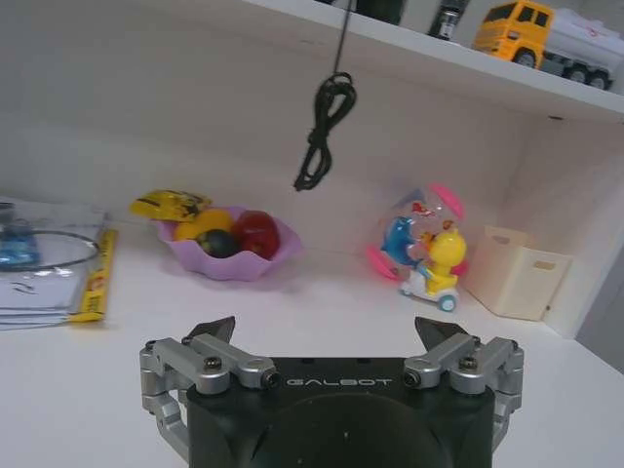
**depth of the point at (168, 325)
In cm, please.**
The point at (168, 325) sits about 40.0 cm away.

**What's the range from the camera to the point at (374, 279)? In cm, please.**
About 64.3 cm.

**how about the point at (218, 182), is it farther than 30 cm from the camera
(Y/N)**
Y

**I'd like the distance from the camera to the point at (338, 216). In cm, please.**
70.4 cm.

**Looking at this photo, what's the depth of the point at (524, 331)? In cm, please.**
Somewhere near 57.7 cm.

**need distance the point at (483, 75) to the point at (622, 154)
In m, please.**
Just about 0.278 m.

